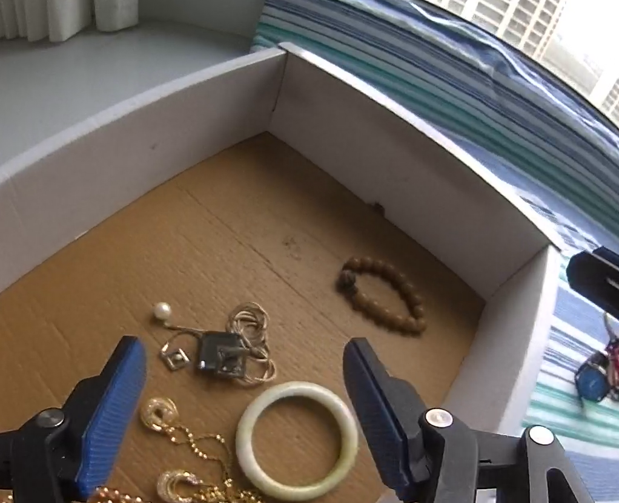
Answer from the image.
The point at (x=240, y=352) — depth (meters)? 0.237 m
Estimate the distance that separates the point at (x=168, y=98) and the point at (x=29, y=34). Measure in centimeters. 43.8 cm
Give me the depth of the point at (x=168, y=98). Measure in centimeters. 23.8 cm
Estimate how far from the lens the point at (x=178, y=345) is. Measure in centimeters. 23.2 cm
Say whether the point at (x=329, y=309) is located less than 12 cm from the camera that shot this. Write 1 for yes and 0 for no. 0
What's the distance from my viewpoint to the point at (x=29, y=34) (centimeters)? 39.3 cm
